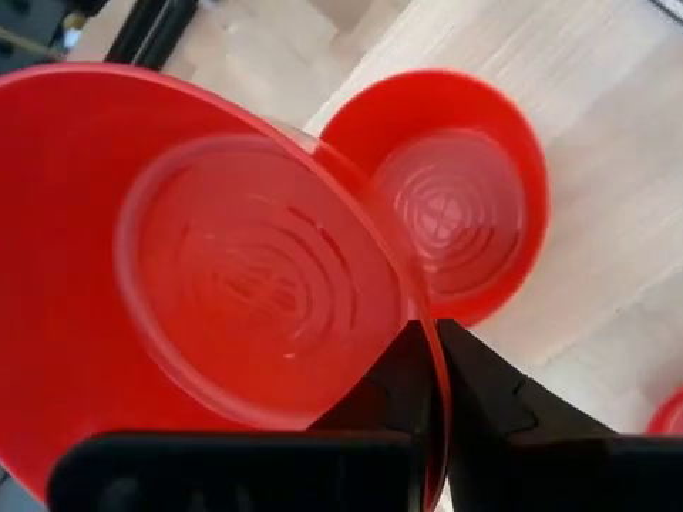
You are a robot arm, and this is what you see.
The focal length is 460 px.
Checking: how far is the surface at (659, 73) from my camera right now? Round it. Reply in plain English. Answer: From the viewpoint of this photo, the surface at (659, 73) is 0.19 m away.
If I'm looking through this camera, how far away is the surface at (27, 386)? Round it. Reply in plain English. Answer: The distance from the camera to the surface at (27, 386) is 0.13 m.
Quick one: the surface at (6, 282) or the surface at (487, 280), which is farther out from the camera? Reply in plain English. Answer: Depth comparison of the surface at (487, 280) and the surface at (6, 282): the farther is the surface at (487, 280).
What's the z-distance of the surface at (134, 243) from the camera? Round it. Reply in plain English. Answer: The surface at (134, 243) is at a depth of 0.14 m.
